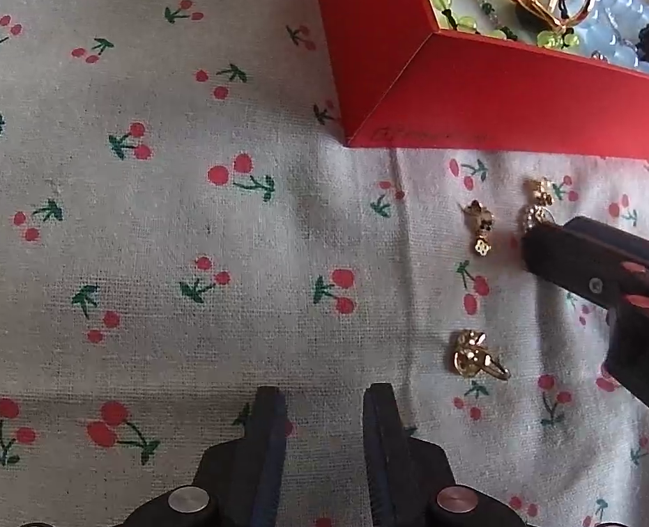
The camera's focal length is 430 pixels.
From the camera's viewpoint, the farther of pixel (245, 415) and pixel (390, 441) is pixel (245, 415).
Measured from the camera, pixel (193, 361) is 4.9 inches away.
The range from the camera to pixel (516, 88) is 5.1 inches.
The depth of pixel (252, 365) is 5.1 inches.
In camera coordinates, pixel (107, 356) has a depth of 4.7 inches.
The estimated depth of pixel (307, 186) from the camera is 5.8 inches.
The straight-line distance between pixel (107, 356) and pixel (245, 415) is 1.5 inches.
